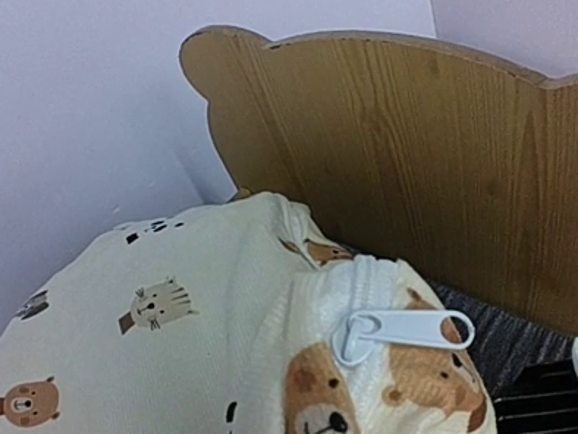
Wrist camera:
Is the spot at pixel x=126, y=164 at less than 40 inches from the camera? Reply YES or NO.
YES

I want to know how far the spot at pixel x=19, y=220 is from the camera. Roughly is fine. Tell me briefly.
The depth of the spot at pixel x=19, y=220 is 17 inches.

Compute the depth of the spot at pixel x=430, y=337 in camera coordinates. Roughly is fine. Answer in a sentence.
The camera's distance to the spot at pixel x=430, y=337 comes out to 3 inches.

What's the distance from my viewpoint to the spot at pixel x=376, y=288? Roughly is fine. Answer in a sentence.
The estimated depth of the spot at pixel x=376, y=288 from the camera is 4 inches.

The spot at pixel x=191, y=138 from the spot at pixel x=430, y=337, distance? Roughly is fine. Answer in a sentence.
In the real scene, the spot at pixel x=191, y=138 and the spot at pixel x=430, y=337 are separated by 19 inches, point to point.

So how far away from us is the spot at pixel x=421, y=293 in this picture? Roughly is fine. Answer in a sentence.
From the viewpoint of this photo, the spot at pixel x=421, y=293 is 4 inches away.

